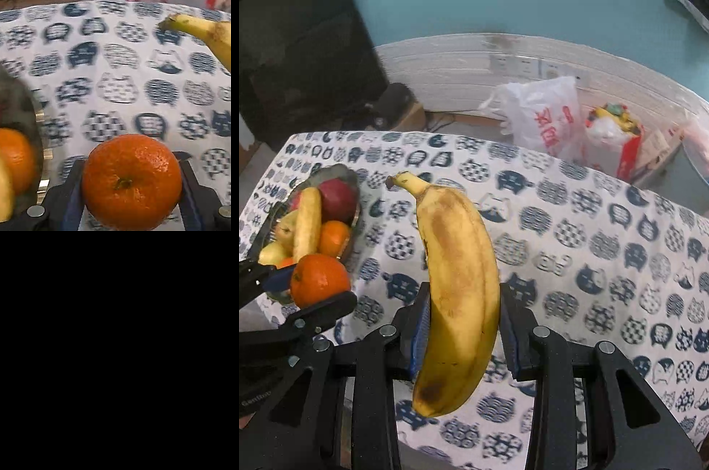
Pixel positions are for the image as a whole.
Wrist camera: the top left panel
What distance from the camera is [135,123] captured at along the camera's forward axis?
0.243m

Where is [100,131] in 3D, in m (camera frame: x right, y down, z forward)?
(-0.015, 0.015, 0.228)

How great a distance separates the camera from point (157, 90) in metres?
0.269

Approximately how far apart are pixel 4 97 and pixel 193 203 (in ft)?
0.697

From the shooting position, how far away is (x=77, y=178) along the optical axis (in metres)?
0.100

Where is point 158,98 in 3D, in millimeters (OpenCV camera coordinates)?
(49, -19, 265)

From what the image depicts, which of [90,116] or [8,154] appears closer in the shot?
[8,154]

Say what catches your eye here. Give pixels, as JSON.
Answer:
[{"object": "glass fruit bowl", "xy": [14, 91]}]

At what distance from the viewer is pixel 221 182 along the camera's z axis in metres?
0.237

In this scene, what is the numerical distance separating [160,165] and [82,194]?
36 millimetres

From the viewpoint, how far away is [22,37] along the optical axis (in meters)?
0.286

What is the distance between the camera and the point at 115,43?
0.281 metres

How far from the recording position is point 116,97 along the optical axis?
0.818 feet

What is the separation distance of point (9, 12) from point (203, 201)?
0.333 m

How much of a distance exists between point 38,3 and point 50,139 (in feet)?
2.575

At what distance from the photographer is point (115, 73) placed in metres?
0.262

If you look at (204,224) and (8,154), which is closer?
(204,224)

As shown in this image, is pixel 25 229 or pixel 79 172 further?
pixel 79 172
